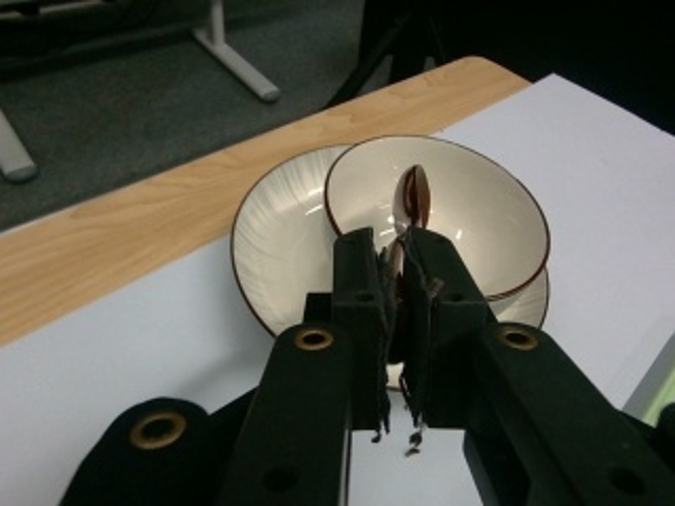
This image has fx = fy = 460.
Question: Range to the spot at (x=475, y=66)?
Answer: Roughly 0.530 metres from the viewpoint.

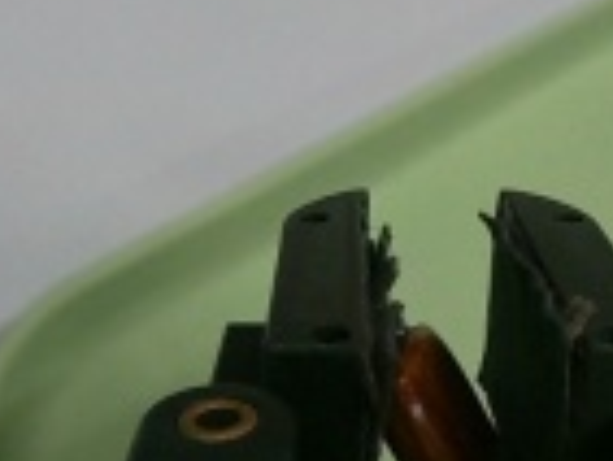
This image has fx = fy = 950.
Question: Range to the spot at (x=597, y=197)?
Answer: Roughly 0.197 metres from the viewpoint.

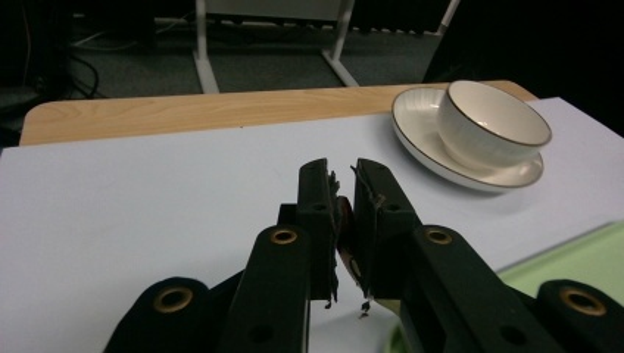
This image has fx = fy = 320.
Question: Range to the spot at (x=455, y=243)?
Answer: Roughly 0.070 metres from the viewpoint.

